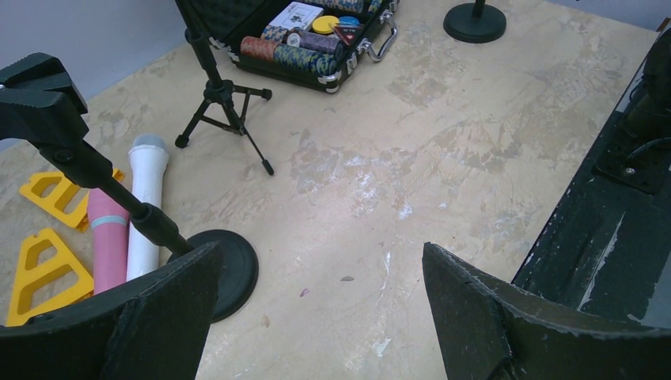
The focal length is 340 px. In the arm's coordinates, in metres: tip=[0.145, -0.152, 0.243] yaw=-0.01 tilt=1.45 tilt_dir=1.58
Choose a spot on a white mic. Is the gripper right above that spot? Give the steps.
White mic: pixel (145, 178)
Going straight down, the gripper lands at: (353, 349)
Error right in the image ~ -0.263 m
Error up in the image ~ 0.199 m
Image right, in the arm's axes = (cos(yaw), sin(yaw)) = (cos(-0.01), sin(-0.01)) = (1.000, -0.010)
Image up, in the arm's axes = (-sin(yaw), cos(yaw)) = (0.010, 1.000)
Move = error right * image right + error up * image up = -0.263 * (1.000, -0.010) + 0.199 * (0.010, 1.000) = (-0.261, 0.202) m
New position = tip + move = (0.145, -0.152) + (-0.261, 0.202) = (-0.116, 0.050) m
Distance to move = sqrt((-0.261)**2 + 0.202**2) = 0.330 m
Lined up (within 0.02 m)? 0.330 >= 0.02, so no
